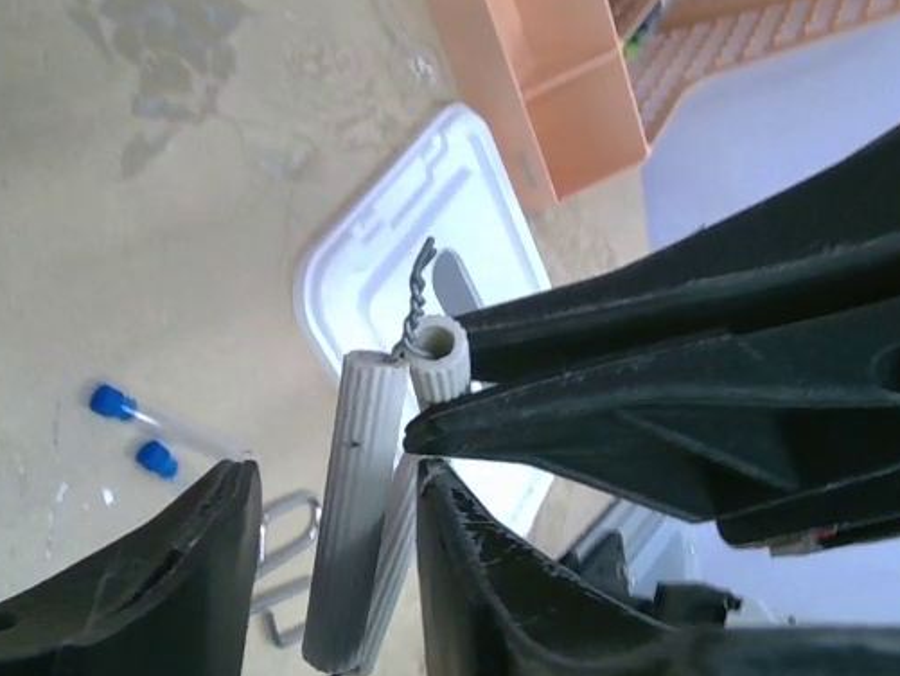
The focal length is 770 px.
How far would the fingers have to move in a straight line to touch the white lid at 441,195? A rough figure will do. 37 cm
